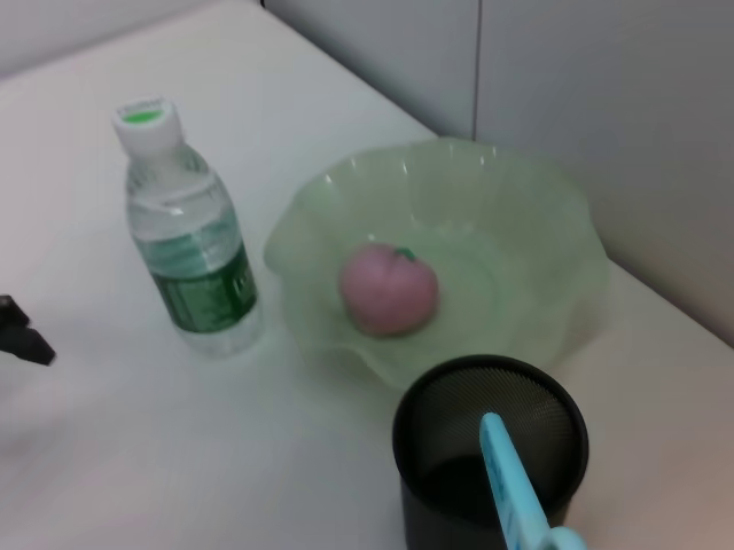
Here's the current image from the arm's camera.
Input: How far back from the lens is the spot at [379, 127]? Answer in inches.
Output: around 24.6 in
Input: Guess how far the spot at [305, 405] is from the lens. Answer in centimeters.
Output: around 43.3 cm
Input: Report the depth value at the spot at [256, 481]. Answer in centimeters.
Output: around 40.1 cm
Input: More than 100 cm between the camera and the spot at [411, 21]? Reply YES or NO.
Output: NO
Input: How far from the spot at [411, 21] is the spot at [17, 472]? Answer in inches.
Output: around 17.7 in
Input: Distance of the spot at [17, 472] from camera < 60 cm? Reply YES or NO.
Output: YES
